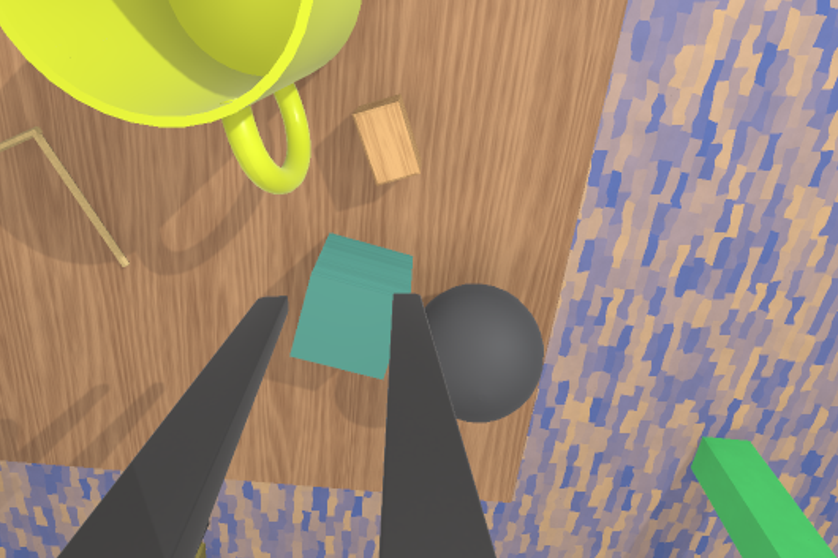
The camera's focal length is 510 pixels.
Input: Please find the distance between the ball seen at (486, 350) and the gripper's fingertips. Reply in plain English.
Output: The straight-line distance between the gripper tips and the ball seen at (486, 350) is 12 cm.
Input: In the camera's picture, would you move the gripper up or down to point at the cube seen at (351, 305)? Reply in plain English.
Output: To aim directly at the cube seen at (351, 305), the end effector must shift, in its own camera frame, down.
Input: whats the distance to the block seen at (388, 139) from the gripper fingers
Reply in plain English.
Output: The gap from the gripper tips to the block seen at (388, 139) is around 12 cm.
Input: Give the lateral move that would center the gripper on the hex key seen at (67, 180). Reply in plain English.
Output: The left/right displacement of the hex key seen at (67, 180) relative to the tool tip is 16 cm left.
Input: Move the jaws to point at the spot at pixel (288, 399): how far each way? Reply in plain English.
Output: In its own frame, the gripper should go toward the spot at pixel (288, 399) by 6 cm left and 16 cm down.
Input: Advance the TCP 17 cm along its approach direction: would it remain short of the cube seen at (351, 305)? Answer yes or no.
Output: no
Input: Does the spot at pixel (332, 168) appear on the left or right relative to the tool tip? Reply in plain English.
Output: The side of the gripper that the spot at pixel (332, 168) is on is the left.
